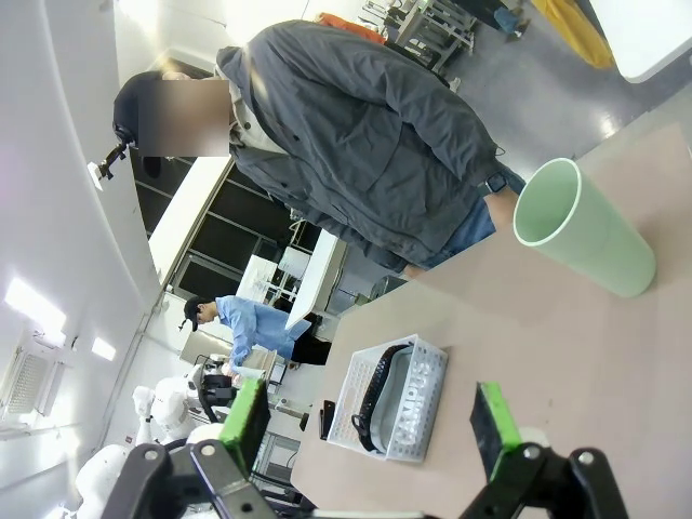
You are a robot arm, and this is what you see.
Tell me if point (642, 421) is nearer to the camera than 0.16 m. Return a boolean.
False
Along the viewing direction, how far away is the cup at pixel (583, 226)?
The camera is 0.288 m from the cup at pixel (583, 226).
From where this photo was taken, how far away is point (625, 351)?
Looks like 0.334 m.
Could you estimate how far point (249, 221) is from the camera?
The depth is 5.335 m.
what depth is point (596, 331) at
Roughly 0.389 m from the viewpoint.
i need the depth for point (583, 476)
Around 0.076 m.
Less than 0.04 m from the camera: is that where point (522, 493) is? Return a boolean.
False
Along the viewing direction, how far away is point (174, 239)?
5.204 m, roughly.
